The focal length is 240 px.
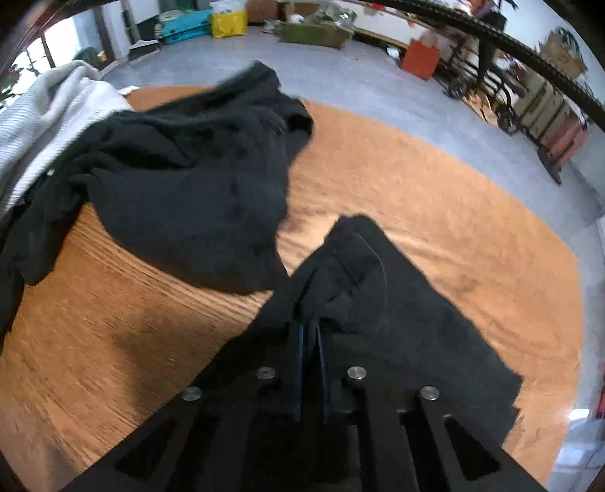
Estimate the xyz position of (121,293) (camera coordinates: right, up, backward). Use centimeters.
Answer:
(-11.9, -2.9, -12.0)

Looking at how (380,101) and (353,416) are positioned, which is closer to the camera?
(353,416)

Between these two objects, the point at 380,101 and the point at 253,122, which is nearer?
the point at 253,122

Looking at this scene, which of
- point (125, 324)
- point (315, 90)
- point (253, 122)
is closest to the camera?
point (125, 324)

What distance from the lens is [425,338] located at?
0.412ft

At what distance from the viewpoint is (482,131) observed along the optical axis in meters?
1.04

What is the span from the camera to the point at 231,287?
13.1 cm

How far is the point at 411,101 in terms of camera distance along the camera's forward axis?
1.01 m

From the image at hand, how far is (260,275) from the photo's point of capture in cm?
13.3

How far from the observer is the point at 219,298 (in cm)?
13.0

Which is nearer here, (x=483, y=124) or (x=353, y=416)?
(x=353, y=416)

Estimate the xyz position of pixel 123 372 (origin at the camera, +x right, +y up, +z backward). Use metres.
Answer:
(-0.112, -0.076, -0.099)

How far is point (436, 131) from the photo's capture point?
92.6 centimetres

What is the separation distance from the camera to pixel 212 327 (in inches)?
4.74

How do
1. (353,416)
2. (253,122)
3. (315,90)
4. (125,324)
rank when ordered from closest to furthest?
(353,416)
(125,324)
(253,122)
(315,90)

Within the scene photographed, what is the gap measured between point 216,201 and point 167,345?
0.10 m

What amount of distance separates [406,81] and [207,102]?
1.53 metres

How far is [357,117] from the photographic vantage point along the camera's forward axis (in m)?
0.22

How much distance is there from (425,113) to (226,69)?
1119 millimetres

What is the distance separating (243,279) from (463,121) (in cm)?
156.0

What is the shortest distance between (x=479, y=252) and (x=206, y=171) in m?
0.23

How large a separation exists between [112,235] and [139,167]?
0.06 metres

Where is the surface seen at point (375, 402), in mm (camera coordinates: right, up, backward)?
(23, -49, -60)
